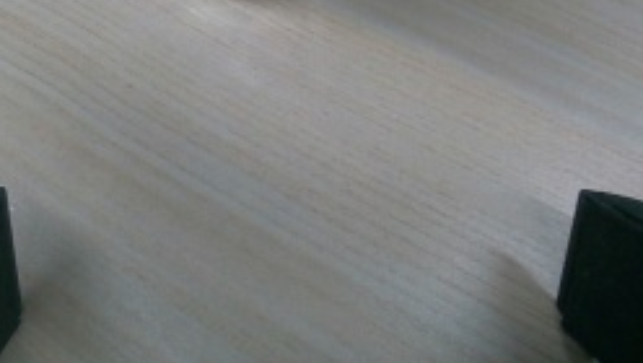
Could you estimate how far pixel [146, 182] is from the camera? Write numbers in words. ten centimetres
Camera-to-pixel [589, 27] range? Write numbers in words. thirteen centimetres
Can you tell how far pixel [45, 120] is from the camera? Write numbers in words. eleven centimetres
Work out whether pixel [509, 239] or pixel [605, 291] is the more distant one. pixel [509, 239]
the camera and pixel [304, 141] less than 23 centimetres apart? yes
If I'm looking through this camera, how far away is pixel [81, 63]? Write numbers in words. eleven centimetres
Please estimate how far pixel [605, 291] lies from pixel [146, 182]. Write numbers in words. eight centimetres
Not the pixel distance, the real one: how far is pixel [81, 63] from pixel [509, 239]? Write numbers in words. nine centimetres
